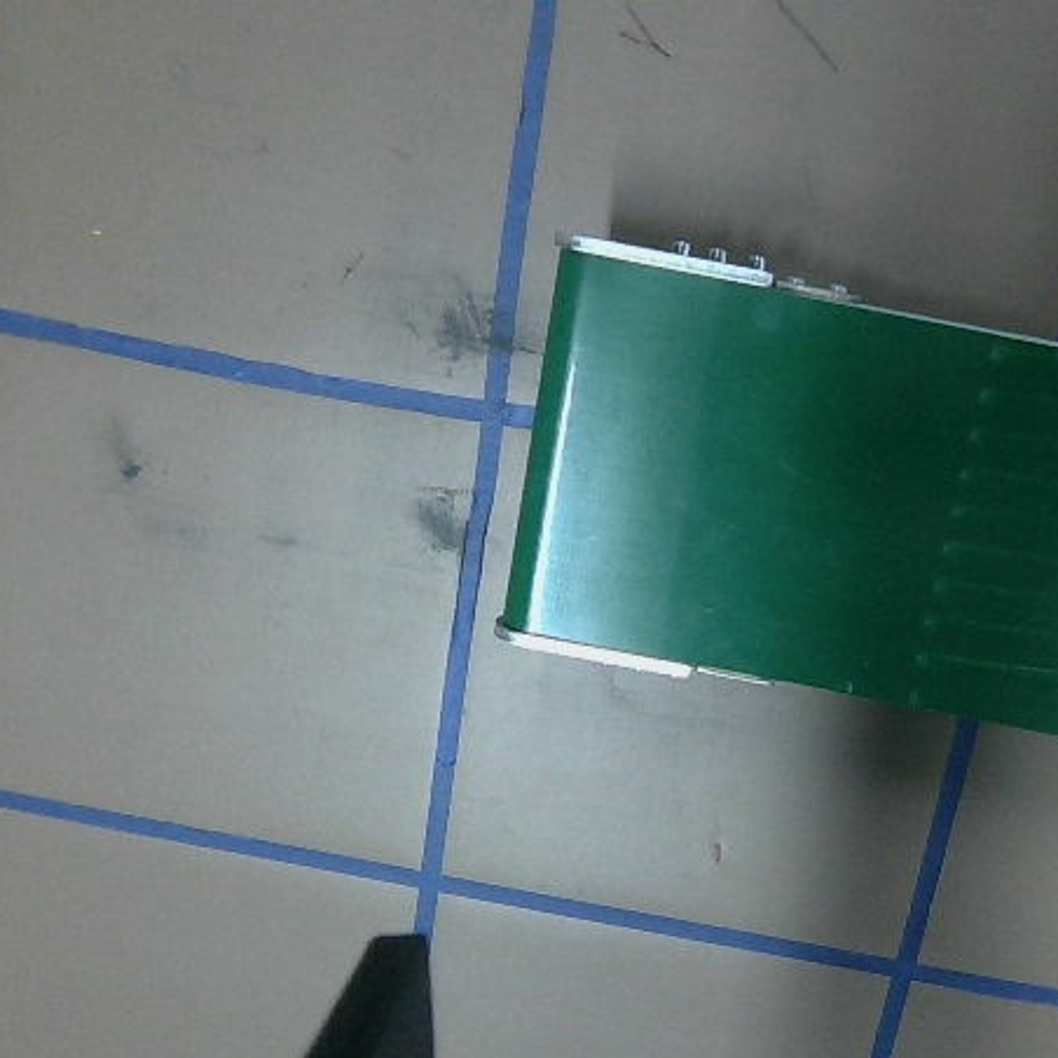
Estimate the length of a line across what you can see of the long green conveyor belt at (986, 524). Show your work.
Real size ≈ 14.5 cm
Edges: (951, 713), (1021, 337)
Size in pixels = sqrt((1021 - 951)^2 + (713 - 337)^2) = 382 px
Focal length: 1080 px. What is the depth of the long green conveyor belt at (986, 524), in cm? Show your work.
Distance from the camera = focal length * real size / size in pixels = 1080 * 14.5 / 382 = 41.0 cm
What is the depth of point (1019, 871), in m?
0.519
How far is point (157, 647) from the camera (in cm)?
51.7
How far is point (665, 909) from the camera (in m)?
0.534
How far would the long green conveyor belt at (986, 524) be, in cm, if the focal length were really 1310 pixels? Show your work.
Distance from the camera = focal length * real size / size in pixels = 1310 * 14.5 / 382 = 49.7 cm
